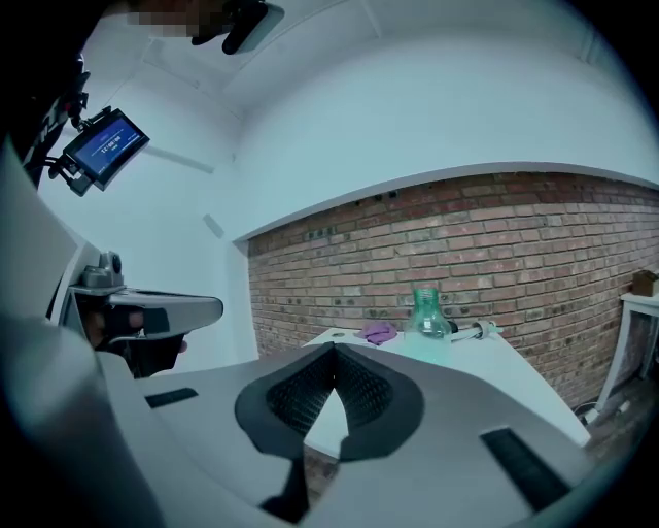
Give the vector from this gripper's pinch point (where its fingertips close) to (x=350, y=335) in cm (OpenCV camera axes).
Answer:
(8.4, 28.1, 60.4)

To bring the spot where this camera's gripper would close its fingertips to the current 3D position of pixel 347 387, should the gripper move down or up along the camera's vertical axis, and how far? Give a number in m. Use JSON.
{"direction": "down", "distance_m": 0.023}

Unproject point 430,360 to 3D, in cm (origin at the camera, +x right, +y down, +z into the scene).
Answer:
(24.0, 23.4, 31.7)

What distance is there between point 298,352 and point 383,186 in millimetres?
716

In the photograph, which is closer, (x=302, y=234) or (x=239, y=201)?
(x=302, y=234)

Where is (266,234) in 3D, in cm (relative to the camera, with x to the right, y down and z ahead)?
(-54.6, -25.3, 116.8)

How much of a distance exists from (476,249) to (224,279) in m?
1.647

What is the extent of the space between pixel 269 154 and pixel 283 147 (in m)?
0.161

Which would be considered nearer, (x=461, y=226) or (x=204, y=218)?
(x=461, y=226)

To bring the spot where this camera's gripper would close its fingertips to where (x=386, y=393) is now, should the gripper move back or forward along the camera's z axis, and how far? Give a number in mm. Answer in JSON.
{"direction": "back", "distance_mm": 52}

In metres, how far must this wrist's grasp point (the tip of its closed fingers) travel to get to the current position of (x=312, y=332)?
0.904

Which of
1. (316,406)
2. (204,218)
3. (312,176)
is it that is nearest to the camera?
(316,406)

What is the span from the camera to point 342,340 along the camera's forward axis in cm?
65.9

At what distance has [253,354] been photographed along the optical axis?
1206 mm

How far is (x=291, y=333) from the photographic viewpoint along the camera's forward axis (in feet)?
3.309

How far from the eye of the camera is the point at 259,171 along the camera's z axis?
102.5 centimetres

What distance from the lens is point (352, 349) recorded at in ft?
0.322

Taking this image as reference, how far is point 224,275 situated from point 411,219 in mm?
1390

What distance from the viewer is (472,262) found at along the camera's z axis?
537 mm

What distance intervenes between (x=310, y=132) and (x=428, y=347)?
1.207 m

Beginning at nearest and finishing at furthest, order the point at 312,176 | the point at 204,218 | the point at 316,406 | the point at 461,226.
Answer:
the point at 316,406 → the point at 461,226 → the point at 312,176 → the point at 204,218

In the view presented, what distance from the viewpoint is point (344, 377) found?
0.088 meters

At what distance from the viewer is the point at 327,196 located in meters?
0.722

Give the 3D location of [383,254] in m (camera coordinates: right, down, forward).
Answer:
(0.236, -0.059, 0.731)

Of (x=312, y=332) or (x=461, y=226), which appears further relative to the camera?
(x=312, y=332)

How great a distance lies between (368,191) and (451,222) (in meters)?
0.403

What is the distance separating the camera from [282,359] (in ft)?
0.256
